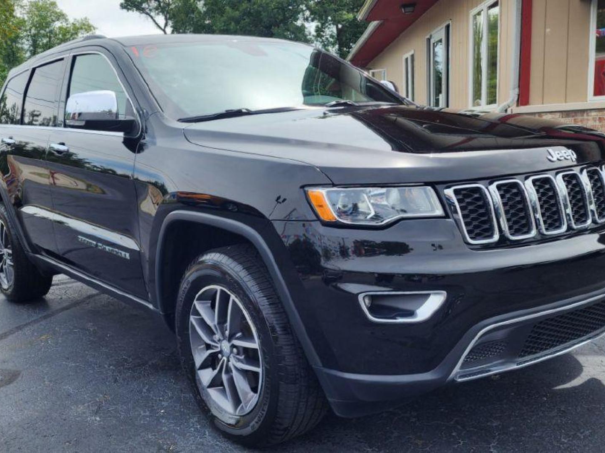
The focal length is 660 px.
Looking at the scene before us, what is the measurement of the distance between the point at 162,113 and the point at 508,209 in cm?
172

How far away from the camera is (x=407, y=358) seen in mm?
2259

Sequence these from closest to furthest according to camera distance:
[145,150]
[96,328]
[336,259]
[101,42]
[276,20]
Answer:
[336,259] < [145,150] < [101,42] < [96,328] < [276,20]

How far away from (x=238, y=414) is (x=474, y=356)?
3.43ft

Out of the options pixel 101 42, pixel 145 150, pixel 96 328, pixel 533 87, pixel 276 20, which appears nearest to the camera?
pixel 145 150

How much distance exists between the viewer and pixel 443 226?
2252 millimetres

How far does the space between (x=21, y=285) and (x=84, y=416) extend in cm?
229

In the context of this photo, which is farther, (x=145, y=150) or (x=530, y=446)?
(x=145, y=150)

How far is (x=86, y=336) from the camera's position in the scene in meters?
4.41

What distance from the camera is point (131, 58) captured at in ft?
11.6

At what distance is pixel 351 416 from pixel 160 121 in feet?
5.41

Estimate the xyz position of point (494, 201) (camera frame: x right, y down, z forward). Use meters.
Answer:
(0.67, -0.09, 2.33)

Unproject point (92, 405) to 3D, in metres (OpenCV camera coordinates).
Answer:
(-1.04, 0.89, 3.29)

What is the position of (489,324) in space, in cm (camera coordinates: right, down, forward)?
(63, 33, 225)

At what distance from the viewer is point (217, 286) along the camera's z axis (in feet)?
9.00

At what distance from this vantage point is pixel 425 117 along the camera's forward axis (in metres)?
3.15

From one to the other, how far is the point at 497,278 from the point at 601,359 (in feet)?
5.63

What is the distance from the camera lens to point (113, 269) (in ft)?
11.8

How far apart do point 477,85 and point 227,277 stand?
9.76 meters

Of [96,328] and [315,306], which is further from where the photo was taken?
[96,328]

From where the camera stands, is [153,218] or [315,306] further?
[153,218]

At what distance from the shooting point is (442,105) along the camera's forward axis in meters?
13.9

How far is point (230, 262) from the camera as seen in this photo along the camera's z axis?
266cm
